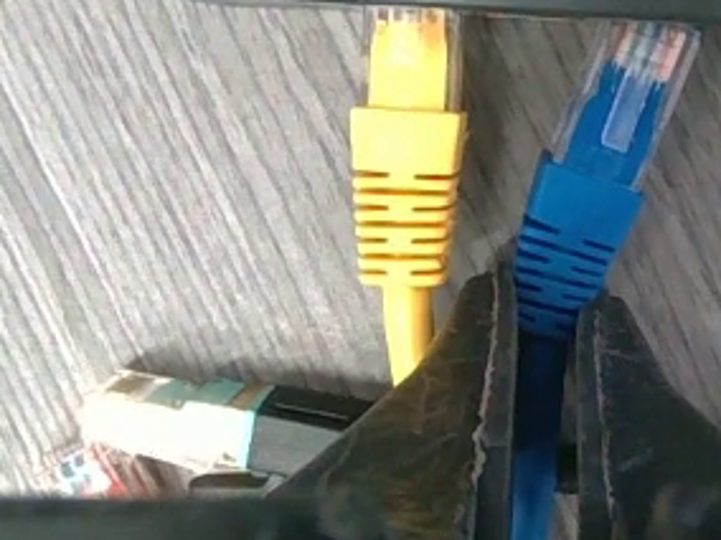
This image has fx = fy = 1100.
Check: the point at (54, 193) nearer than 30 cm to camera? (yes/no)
Yes.

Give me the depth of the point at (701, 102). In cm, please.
About 14.1 cm.

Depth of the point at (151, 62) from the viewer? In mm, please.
About 156 mm.

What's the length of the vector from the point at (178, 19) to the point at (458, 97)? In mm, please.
About 43 mm.

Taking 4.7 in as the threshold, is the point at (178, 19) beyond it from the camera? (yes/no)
Yes.

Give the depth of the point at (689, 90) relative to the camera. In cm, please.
About 14.1 cm.

